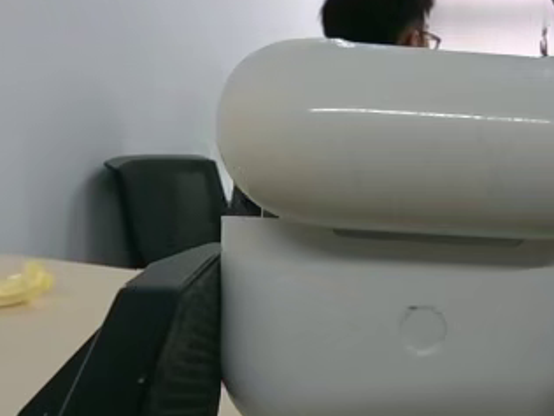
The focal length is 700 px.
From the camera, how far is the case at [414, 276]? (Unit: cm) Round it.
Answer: ~9 cm
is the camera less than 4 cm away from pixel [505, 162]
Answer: No
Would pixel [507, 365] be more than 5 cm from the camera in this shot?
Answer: Yes
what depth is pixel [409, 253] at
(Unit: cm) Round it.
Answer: ~9 cm
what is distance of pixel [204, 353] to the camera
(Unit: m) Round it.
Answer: ~0.09 m
